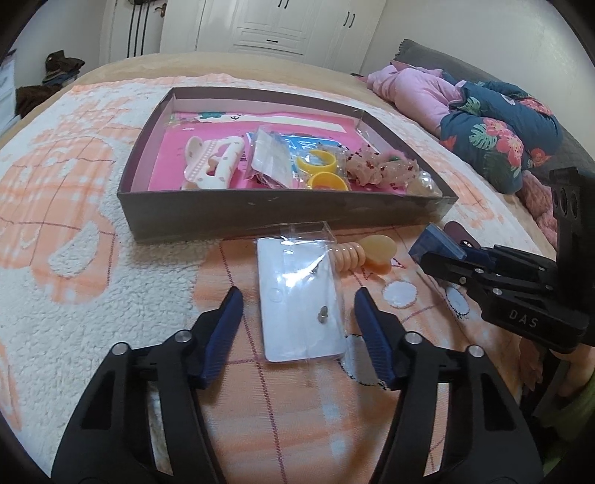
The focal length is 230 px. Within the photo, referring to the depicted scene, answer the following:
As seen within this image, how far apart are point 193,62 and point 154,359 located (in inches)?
36.26

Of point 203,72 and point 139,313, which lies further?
point 203,72

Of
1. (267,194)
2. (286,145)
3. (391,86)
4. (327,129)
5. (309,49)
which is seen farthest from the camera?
(309,49)

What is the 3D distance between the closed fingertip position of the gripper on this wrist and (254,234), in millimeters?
48

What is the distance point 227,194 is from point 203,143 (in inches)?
2.81

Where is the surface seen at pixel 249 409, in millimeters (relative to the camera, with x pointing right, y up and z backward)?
(-20, -72, -75)

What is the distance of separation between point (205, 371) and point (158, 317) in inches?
1.86

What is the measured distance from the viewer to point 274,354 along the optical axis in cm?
8.7

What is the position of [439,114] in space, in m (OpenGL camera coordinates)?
(0.504, 0.435, -0.612)

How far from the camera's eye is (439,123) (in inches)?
24.19

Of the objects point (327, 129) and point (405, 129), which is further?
point (405, 129)

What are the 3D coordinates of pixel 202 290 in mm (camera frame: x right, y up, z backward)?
(-49, -28, -110)

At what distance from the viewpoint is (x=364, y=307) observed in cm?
10.3

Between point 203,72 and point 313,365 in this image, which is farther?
point 203,72

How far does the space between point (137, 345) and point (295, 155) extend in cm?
20.2

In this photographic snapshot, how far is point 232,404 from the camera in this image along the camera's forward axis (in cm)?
7.4

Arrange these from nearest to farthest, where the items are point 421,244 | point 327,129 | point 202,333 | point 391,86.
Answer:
point 202,333 → point 421,244 → point 327,129 → point 391,86

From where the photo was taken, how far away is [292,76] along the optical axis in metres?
0.652

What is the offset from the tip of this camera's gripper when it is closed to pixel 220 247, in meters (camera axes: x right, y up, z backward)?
(-0.046, 0.028, -0.002)

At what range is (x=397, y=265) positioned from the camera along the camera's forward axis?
16.4 centimetres

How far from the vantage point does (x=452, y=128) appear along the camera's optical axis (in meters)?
0.555

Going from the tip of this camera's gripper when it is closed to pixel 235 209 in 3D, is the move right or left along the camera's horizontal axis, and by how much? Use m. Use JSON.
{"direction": "left", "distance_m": 0.034}

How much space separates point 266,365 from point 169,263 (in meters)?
0.076

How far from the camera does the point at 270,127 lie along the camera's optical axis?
0.863 feet

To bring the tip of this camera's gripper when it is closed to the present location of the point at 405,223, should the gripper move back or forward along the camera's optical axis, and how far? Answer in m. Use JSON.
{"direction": "forward", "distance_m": 0.073}

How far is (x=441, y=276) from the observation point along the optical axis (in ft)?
0.471

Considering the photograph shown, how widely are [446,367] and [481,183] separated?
0.590 meters
